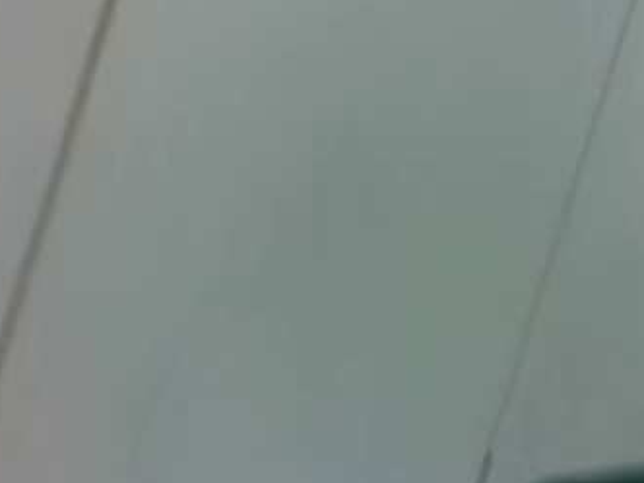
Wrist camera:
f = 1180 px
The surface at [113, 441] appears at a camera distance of fifty-two centimetres.
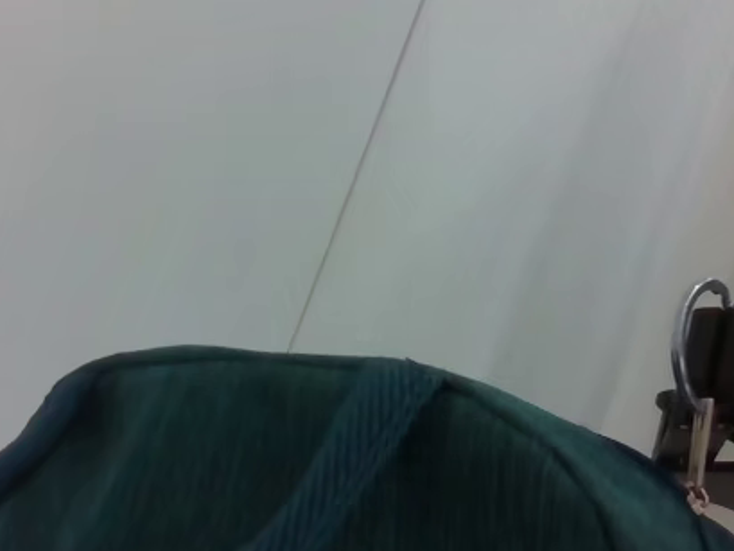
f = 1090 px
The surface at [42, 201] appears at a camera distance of forty-nine centimetres.
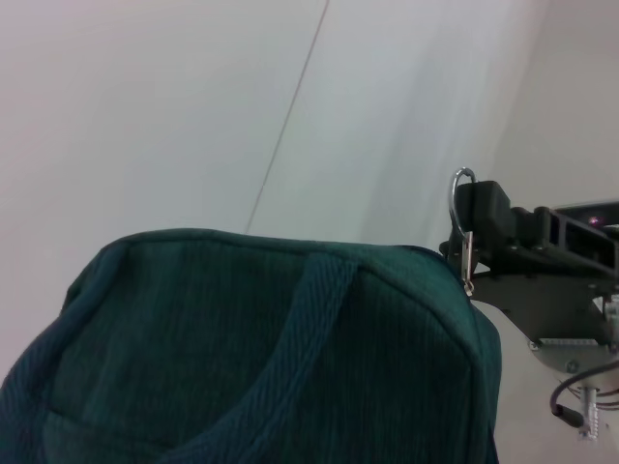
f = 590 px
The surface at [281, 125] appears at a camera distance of sixty-seven centimetres.
